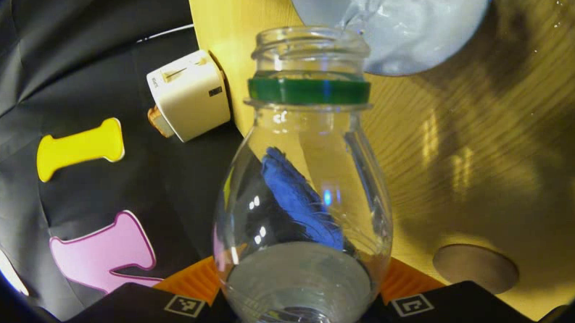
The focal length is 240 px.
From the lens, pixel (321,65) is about 7.0 centimeters away.
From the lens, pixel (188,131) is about 55.4 centimeters away.
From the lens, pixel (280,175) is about 7.5 centimeters away.
